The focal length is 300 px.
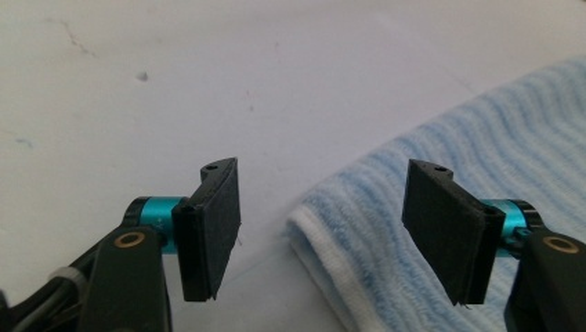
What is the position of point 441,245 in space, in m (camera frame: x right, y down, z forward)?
(0.040, 0.021, 0.080)

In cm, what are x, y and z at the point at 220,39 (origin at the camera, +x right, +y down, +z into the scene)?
(-4.6, -7.9, 18.8)

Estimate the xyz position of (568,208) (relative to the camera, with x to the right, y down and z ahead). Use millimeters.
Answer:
(147, 22, 159)

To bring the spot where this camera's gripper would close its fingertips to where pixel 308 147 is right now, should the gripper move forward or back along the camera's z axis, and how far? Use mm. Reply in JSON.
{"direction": "forward", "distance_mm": 36}

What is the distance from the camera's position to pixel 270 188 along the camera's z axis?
13.2cm

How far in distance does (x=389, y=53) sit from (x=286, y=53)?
7.8 centimetres

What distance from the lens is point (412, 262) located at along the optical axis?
10.2 centimetres

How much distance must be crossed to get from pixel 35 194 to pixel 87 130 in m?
0.034

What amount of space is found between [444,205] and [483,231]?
0.54 inches

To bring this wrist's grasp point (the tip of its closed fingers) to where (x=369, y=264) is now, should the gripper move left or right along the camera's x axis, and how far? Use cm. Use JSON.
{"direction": "right", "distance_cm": 1.9}

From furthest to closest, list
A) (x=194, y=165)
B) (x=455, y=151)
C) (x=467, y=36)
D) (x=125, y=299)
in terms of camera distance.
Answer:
(x=467, y=36)
(x=455, y=151)
(x=194, y=165)
(x=125, y=299)

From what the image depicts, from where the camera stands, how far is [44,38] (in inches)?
6.29

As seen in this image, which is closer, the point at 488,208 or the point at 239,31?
the point at 488,208

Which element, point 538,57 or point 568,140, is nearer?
point 568,140

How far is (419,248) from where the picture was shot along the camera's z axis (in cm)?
9.1

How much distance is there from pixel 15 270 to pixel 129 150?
56 mm

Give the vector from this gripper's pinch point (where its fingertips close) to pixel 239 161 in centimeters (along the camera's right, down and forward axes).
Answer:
(-3.4, -1.0, 2.4)

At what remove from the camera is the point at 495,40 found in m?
0.264

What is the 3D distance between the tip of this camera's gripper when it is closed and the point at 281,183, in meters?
0.026

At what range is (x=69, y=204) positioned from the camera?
0.112 m

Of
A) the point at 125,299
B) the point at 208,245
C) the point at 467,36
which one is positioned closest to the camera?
the point at 125,299

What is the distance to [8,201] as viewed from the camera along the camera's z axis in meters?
0.108

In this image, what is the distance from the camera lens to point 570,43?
0.291 m

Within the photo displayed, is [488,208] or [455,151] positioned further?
[455,151]

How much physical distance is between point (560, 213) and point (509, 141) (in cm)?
4.7

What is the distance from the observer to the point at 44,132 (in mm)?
127
